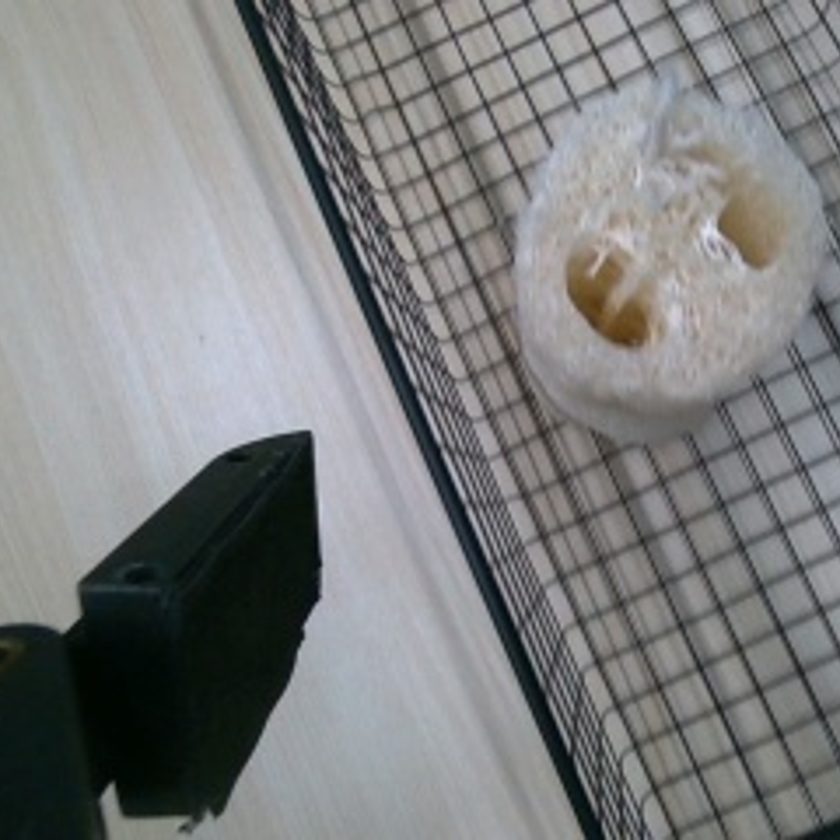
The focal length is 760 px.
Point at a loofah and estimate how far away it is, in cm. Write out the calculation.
Position in the image: (673, 222)
Endpoints: (534, 202), (793, 332)
Apparent size = sqrt((793 - 534)**2 + (332 - 202)**2) = 290 px
Physical size ~ 5.7 cm
Depth = focal length * physical size / apparent size = 760 * 5.7 / 290 = 14.9 cm
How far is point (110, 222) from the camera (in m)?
0.25
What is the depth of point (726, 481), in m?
0.22
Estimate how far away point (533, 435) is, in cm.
23.0
